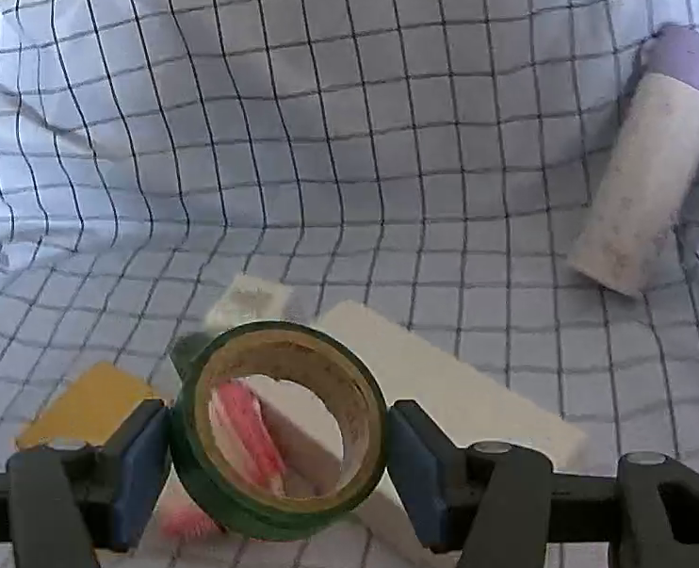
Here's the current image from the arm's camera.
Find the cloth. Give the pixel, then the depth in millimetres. (266,76), 530 mm
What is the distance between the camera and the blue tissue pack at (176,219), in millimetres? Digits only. Not in view
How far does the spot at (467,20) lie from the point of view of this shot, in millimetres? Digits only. 487
